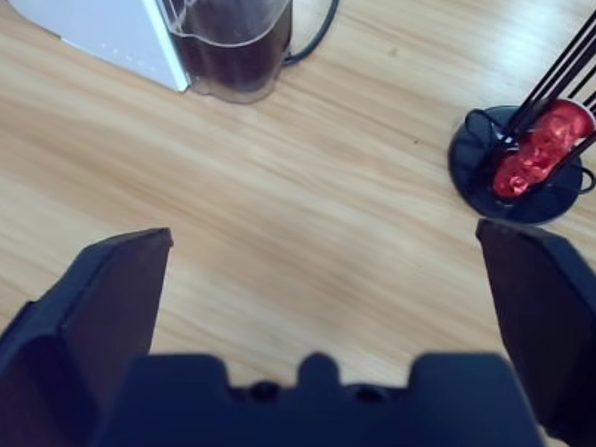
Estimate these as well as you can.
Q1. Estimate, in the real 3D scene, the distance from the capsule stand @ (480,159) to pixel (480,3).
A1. From the capsule stand @ (480,159) to pixel (480,3) it is 17.7 cm.

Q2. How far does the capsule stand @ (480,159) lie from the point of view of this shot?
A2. Seen from the camera, the capsule stand @ (480,159) lies at a depth of 36.5 cm.

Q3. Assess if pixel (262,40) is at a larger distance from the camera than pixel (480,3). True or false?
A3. false

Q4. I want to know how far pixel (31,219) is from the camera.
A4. The depth of pixel (31,219) is 35.6 cm.

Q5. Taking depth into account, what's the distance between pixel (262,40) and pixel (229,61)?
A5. Between pixel (262,40) and pixel (229,61), the distance is 2.9 cm.

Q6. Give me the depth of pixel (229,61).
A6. From the lens, pixel (229,61) is about 34.5 cm away.

